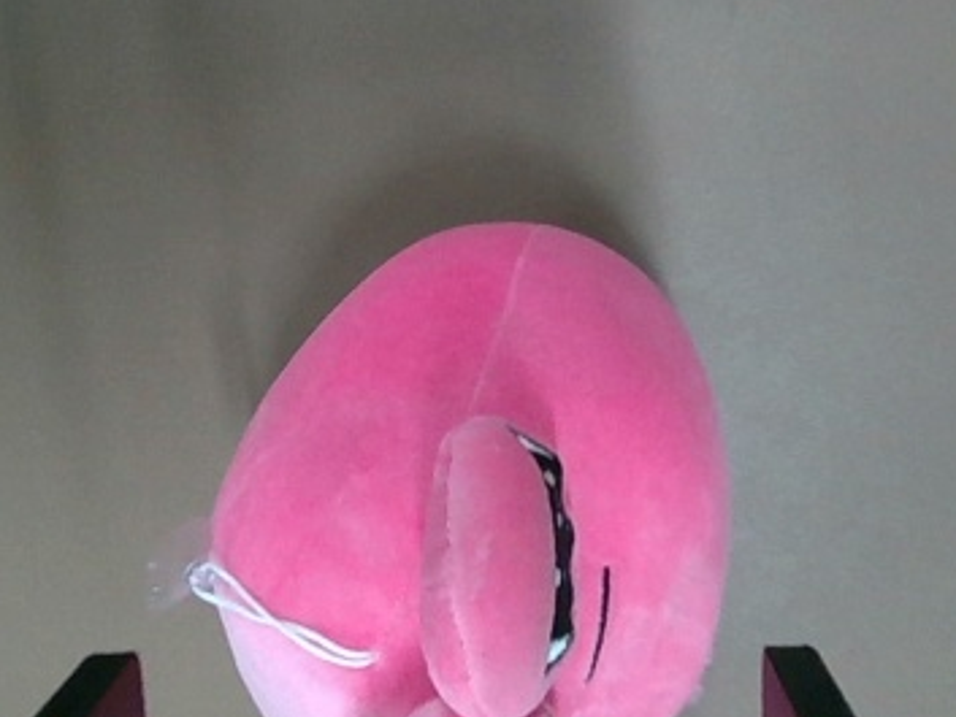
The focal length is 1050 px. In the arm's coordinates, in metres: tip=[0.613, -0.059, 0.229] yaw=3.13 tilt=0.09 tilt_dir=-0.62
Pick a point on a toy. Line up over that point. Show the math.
Toy: at (467, 572)
Spot straight below the gripper: (485, 567)
Error right in the picture ≈ -0.004 m
Error up in the picture ≈ -0.001 m
Picture right, in the arm's axes = (cos(yaw), sin(yaw)) = (cos(3.13), sin(3.13)) = (-1.000, 0.012)
Picture up, in the arm's axes = (-sin(yaw), cos(yaw)) = (-0.012, -1.000)
Move = error right * picture right + error up * picture up = -0.004 * (-1.000, 0.012) + (-0.001) * (-0.012, -1.000) = (0.004, 0.001) m
Target = tip + move = (0.613, -0.059) + (0.004, 0.001) = (0.617, -0.058) m
Length of the move = sqrt(0.004^2 + 0.001^2) = 0.004 m
Lined up to begin with (within 0.02 m)? 0.004 < 0.02, so yes
